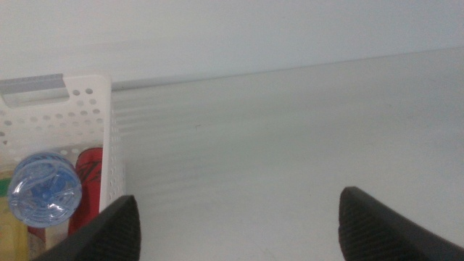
[request] Relative to the gripper, where exactly is the yellow-liquid bottle at (11, 233): left/right, above/below, ahead/behind? Use a full sentence.
[reply] Your fingertips get to the yellow-liquid bottle at (11, 233) if you move the hand 221 mm to the left, 138 mm down and 165 mm forward.
[request] Estimate the distance from the fingertips to the red can at (89, 172). Use a full sentence.
[reply] Measured at the fingertips, my distance to the red can at (89, 172) is 317 mm.
